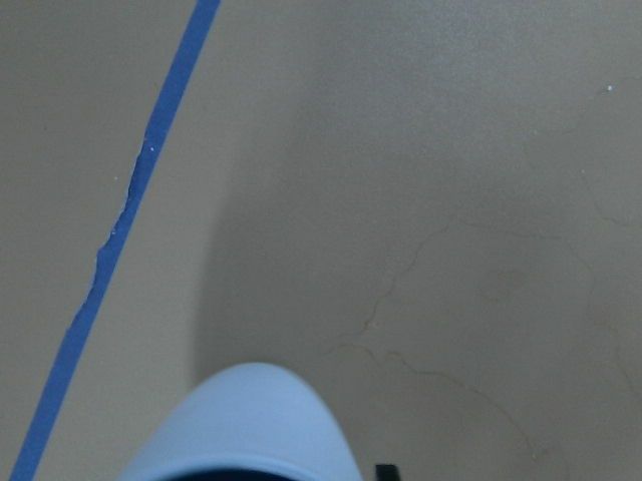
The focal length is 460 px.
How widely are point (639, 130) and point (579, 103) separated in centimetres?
3.0

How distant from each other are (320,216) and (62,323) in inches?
4.99

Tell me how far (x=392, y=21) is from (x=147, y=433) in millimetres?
217

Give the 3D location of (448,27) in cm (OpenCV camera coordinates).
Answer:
(5.7, -9.5, 20.7)

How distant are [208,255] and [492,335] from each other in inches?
5.25

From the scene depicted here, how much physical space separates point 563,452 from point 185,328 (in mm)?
181

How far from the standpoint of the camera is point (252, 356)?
0.209 metres

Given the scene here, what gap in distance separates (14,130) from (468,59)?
0.681 feet

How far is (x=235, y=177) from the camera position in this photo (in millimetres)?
209

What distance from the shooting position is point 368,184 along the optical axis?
0.684ft

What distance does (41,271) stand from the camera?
210mm

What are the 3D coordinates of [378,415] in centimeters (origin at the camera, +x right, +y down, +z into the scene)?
(2.6, 8.0, 21.0)

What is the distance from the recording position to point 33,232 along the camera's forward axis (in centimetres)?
20.9

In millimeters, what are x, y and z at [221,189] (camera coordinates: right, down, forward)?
(-45, -22, 209)

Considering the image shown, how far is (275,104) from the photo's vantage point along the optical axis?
8.20 inches

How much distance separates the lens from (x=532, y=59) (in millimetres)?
207

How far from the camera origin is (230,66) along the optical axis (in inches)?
8.19

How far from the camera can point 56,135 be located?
8.22 inches
